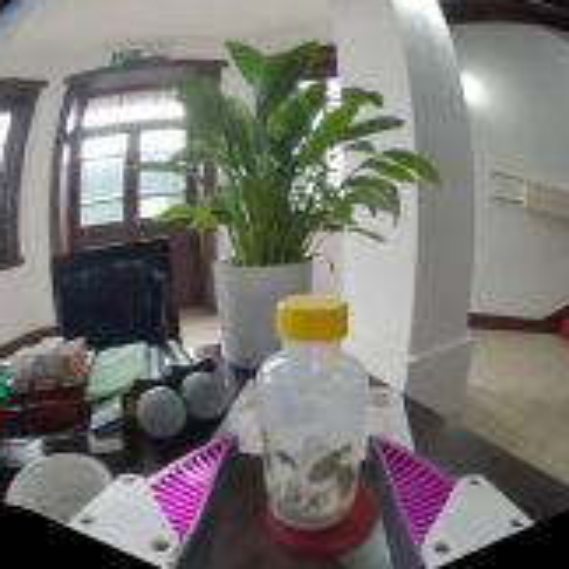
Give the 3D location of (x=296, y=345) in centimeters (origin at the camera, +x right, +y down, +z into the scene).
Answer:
(0.6, 3.2, 15.9)

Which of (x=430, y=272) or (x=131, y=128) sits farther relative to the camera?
(x=131, y=128)

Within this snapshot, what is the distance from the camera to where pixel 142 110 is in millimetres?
2889

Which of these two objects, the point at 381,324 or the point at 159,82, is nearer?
the point at 381,324

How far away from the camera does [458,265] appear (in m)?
1.130

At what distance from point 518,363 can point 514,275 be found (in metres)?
1.102

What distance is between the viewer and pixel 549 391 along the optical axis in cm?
130.7

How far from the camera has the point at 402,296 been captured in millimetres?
1070

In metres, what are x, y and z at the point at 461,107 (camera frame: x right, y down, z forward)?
(0.785, -0.846, 1.047)

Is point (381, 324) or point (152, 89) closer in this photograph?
point (381, 324)

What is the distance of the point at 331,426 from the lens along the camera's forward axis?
0.495 feet

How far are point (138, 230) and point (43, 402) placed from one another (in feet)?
10.817

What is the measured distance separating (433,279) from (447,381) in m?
0.485

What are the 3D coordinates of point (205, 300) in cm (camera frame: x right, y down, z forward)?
(-90.1, 16.6, 342.6)

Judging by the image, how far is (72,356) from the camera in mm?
328

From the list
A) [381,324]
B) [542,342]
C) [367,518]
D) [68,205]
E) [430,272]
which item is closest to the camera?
[367,518]

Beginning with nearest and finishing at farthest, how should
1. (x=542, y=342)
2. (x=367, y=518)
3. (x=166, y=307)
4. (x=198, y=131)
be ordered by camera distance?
(x=367, y=518) → (x=198, y=131) → (x=166, y=307) → (x=542, y=342)

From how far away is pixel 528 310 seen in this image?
7.921 feet

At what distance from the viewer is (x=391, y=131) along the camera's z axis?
1.011 metres

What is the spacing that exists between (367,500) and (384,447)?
12.3 centimetres

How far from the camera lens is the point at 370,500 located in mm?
196

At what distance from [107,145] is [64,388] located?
11.753 feet

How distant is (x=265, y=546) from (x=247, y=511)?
0.130ft
